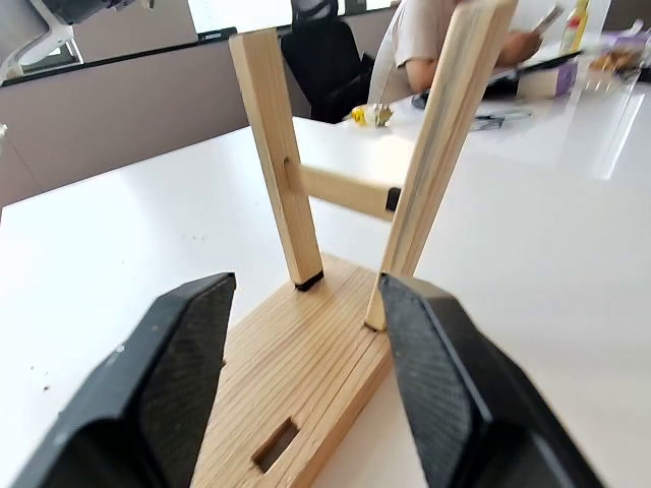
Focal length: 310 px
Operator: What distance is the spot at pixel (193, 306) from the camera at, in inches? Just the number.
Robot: 2.9
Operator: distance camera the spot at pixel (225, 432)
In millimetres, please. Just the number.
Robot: 206
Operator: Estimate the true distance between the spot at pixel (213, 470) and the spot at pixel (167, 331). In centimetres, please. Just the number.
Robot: 17.2
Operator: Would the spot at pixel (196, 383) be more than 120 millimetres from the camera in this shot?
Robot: No
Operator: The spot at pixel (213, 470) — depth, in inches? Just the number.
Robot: 7.4
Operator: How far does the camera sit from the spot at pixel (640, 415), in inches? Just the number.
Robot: 7.2
